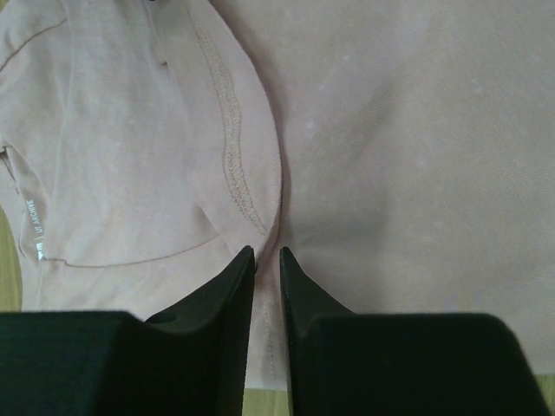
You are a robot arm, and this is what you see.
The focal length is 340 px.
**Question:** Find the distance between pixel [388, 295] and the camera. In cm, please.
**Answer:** Approx. 15.9 cm.

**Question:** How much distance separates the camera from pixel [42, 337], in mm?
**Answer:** Approx. 32 mm.

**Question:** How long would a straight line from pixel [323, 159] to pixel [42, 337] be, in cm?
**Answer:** Approx. 13.8 cm.

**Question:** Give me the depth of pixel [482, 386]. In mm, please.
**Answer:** Approx. 29 mm.

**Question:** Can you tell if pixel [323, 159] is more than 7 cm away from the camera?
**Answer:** Yes.

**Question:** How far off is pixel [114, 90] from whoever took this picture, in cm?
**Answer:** Approx. 21.2 cm.

